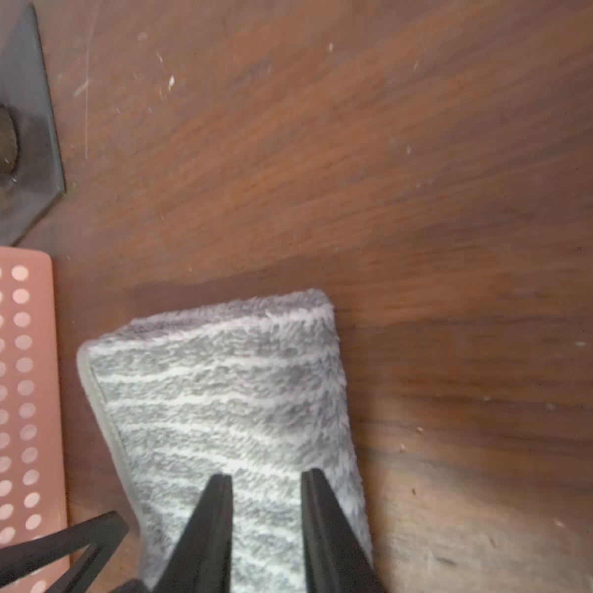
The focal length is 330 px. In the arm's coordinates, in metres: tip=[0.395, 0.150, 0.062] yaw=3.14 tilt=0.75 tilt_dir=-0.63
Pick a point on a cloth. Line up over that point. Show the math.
Cloth: pixel (228, 402)
Spot straight below the gripper: (288, 460)
Error right in the picture ≈ -0.025 m
Error up in the picture ≈ 0.014 m
Picture right, in the arm's axes = (cos(yaw), sin(yaw)) = (cos(3.14), sin(3.14)) = (-1.000, 0.002)
Picture up, in the arm's axes = (-sin(yaw), cos(yaw)) = (-0.002, -1.000)
Move = error right * picture right + error up * picture up = -0.025 * (-1.000, 0.002) + 0.014 * (-0.002, -1.000) = (0.025, -0.014) m
Target = tip + move = (0.395, 0.150) + (0.025, -0.014) = (0.420, 0.136) m
Distance to move = sqrt(0.025^2 + (-0.014)^2) = 0.029 m
Already lined up (within 0.02 m)? 0.029 >= 0.02, so no
